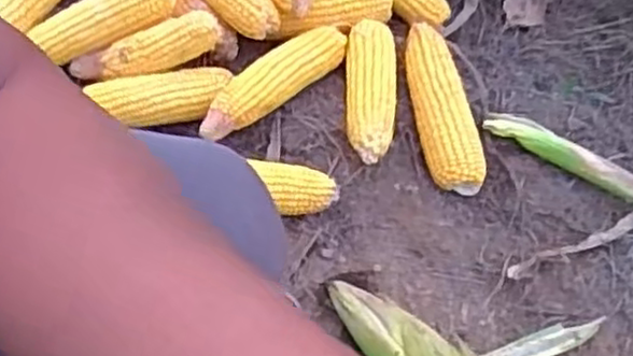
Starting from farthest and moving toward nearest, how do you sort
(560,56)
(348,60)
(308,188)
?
(560,56)
(348,60)
(308,188)

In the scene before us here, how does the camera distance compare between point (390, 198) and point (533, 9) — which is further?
point (533, 9)

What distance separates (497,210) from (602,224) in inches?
4.33

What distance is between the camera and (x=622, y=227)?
0.858 metres

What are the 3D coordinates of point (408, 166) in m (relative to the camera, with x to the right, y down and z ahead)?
(0.106, -0.014, 0.896)

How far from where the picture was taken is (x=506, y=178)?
90.2 cm

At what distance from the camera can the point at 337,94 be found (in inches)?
35.87

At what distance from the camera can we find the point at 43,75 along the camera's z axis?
0.954 feet

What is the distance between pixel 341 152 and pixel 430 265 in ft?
0.525

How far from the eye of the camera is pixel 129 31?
86.1 cm

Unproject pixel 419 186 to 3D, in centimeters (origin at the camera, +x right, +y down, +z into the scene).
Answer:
(11.7, 1.0, 88.8)

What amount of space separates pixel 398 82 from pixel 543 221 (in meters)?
0.230

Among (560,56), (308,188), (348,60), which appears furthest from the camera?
(560,56)

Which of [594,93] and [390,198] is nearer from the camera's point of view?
[390,198]

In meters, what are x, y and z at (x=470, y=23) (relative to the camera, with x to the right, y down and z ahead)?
(0.197, -0.199, 0.999)

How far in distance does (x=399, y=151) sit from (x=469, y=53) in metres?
0.163

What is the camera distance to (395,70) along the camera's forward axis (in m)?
0.914

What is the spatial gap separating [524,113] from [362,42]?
0.707 ft

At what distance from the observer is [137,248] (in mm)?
260

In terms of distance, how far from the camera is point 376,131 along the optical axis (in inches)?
33.27

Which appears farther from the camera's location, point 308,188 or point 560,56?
point 560,56

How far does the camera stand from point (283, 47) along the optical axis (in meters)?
0.881

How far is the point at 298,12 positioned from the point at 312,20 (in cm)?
2.1
